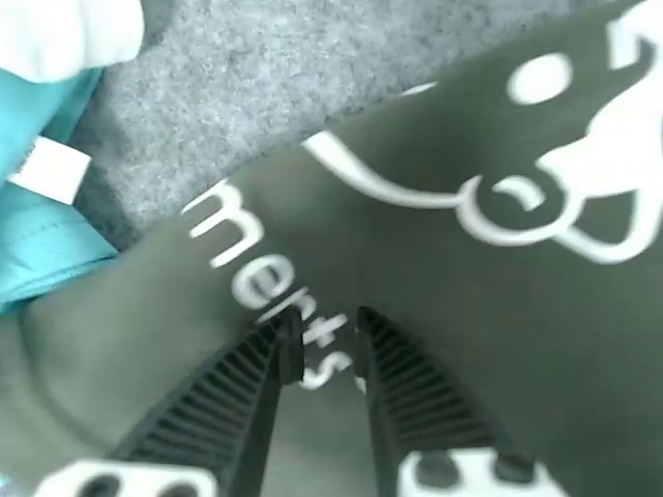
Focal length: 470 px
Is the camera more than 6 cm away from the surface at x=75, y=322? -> yes
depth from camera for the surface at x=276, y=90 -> 13.4 cm
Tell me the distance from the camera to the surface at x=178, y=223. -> 12.9 cm
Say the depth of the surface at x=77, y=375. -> 13.2 cm
